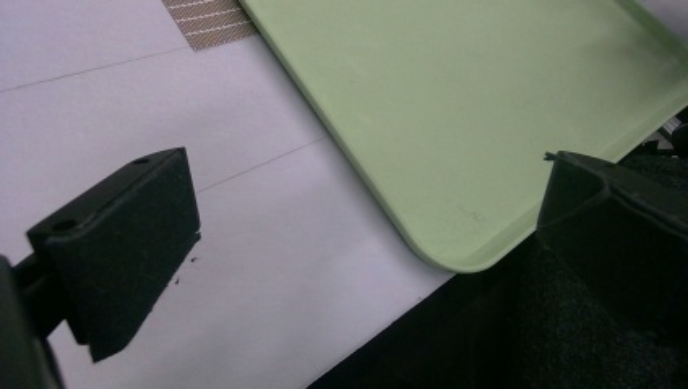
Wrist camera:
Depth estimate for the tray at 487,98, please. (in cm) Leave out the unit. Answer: 25.8
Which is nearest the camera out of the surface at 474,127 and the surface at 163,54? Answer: surface at 163,54
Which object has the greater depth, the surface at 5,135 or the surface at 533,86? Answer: surface at 533,86
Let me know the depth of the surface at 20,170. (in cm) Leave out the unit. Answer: 16.0
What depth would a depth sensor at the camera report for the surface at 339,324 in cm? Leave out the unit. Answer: 16.8
